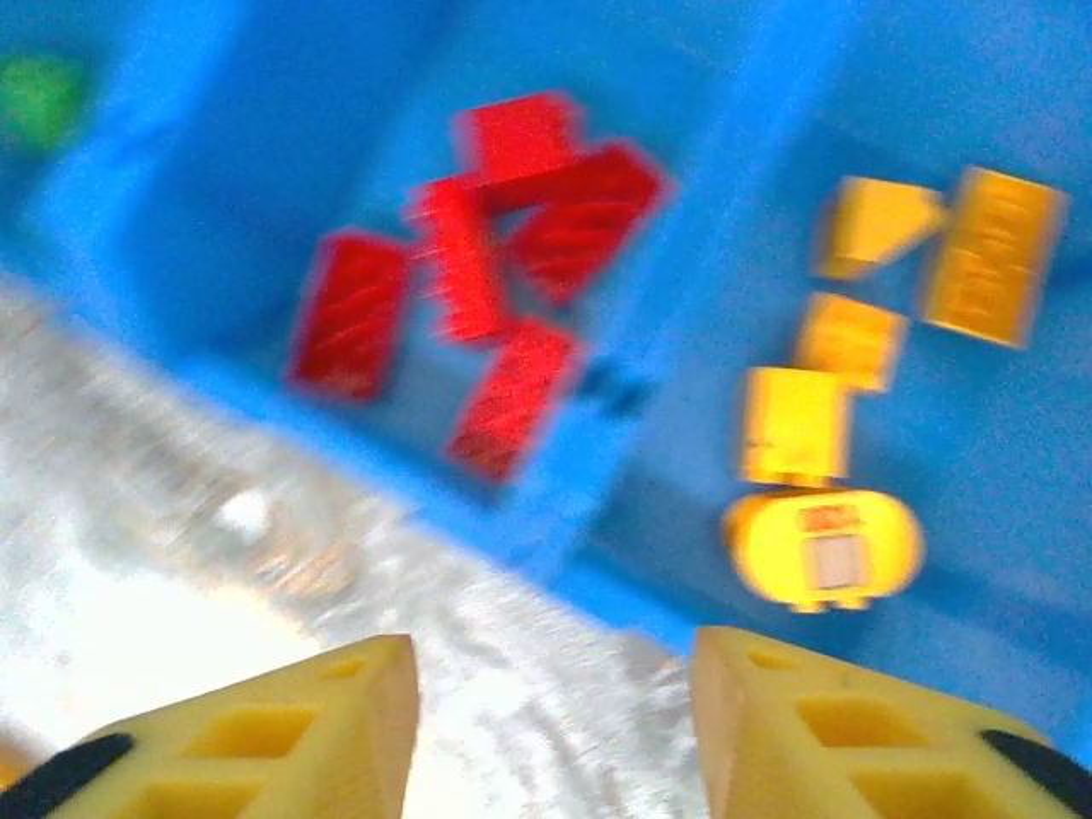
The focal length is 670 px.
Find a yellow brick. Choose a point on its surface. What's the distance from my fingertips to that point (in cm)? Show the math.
Where the fingertips would meet: pixel (555, 662), depth ≈ 9.3 cm
Yellow brick: pixel (999, 246), depth ≈ 25.3 cm
Ahead = object depth − fingertip depth = 25.3 − 9.3 = 16.0 cm
Right of the fingertips ≈ 17.2 cm
Down from the fingertips ≈ -9.8 cm
Straight-line distance = √(ahead² + right² + down²) = √(16.0² + 17.2² + (-9.8)²) = 25.5 cm
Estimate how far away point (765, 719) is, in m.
0.065
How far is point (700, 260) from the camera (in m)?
0.172
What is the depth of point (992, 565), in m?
0.219
